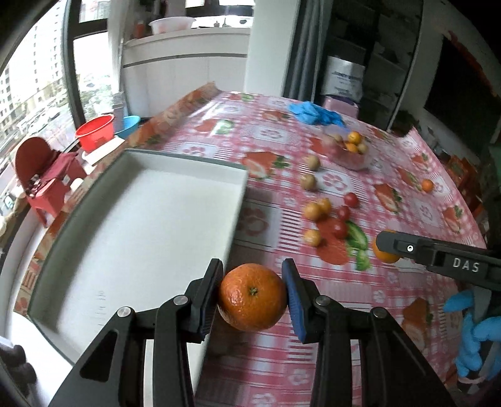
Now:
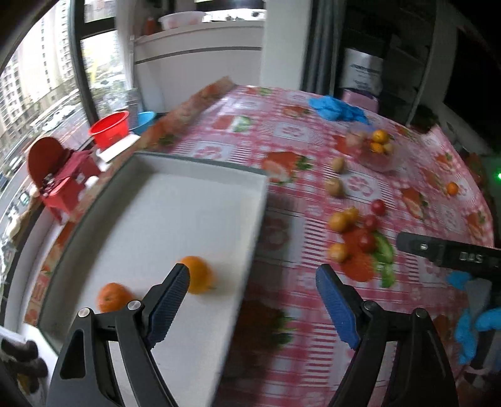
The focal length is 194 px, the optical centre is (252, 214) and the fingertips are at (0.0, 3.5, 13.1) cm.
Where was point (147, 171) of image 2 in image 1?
[137, 167]
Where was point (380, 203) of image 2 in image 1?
[353, 196]
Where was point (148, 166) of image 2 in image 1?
[138, 162]
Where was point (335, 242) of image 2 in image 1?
[309, 229]
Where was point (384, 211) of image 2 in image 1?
[357, 204]
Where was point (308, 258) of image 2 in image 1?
[285, 243]
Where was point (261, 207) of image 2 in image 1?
[241, 199]
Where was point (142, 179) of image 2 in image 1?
[132, 175]
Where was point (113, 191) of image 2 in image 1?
[104, 185]
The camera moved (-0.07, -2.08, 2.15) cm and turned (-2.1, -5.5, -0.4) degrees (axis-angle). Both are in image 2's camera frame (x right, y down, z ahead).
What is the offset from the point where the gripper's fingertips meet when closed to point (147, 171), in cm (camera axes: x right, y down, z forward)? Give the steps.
In image 1: (137, 167)
Lens distortion: too large to triangulate
Depth: about 26.1 cm
Right of the camera: about -16.1 cm
Down from the camera: about -6.6 cm
Offset = (right, down, depth) - fingertips = (-16.1, -6.6, 26.1) - (0.0, 3.5, 13.1) = (-16.1, -10.1, 13.0) cm
Between the fingers? no
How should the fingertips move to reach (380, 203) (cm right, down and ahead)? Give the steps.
In image 1: (353, 196)
Lens distortion: noticeable, but triangulation still works here
With the camera's turn undone = (353, 196) rotated by (2.1, 5.5, 0.4) degrees = (379, 188)
Parallax in y = 188 - 203 = -15 px
Pixels from centre = 188 - 214 = -26 px
Depth = (focal length * move down - pixels from centre * move ahead) / parallax = (194 * (-2.08) - (-26) * 2.15) / (-15) = (-403.52 - (-55.9)) / (-15) = -347.62 / (-15) = 23.2 cm
Right of the camera: about 18.3 cm
Down from the camera: about -1.6 cm
Offset = (right, down, depth) - fingertips = (18.3, -1.6, 23.2) - (0.0, 3.5, 13.1) = (18.3, -5.1, 10.1) cm
Between the fingers? no
